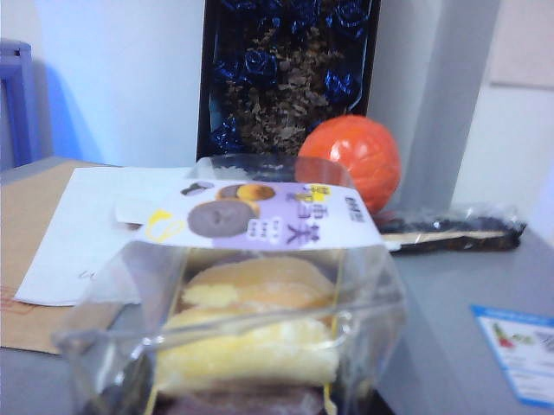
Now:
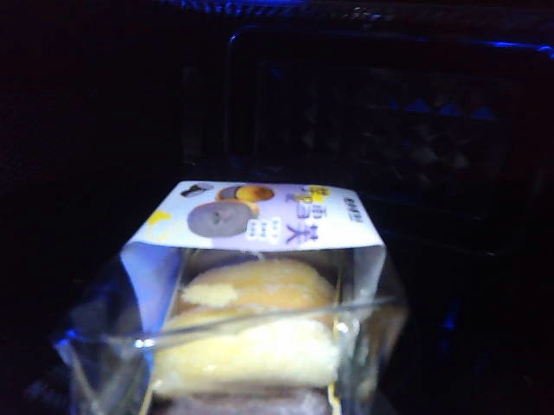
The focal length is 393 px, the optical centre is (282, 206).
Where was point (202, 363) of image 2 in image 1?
moved
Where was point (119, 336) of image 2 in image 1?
moved
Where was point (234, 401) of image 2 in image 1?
moved
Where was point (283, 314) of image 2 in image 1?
moved
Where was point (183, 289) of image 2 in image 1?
moved
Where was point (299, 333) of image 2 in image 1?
moved
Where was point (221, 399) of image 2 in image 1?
moved
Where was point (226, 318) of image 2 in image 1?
moved
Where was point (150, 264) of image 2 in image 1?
moved
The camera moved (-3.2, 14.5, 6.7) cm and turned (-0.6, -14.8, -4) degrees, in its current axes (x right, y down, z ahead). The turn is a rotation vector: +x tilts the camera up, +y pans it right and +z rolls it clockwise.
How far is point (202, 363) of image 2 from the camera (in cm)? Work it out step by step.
Same point in image 1: it moved, so can't triangulate
Estimated depth ≈ 8.0 cm
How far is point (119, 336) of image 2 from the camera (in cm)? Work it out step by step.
Same point in image 1: it moved, so can't triangulate
Estimated depth ≈ 8.4 cm
